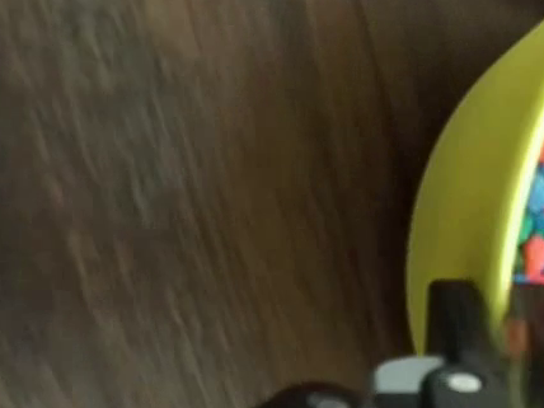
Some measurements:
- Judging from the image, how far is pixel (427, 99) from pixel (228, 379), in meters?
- 0.09 m
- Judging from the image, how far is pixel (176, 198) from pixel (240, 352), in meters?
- 0.04 m
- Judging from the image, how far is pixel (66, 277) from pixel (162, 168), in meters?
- 0.03 m
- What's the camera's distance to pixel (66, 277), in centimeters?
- 21 cm
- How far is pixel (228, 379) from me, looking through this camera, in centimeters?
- 23 cm
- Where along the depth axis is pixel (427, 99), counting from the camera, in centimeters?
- 24 cm
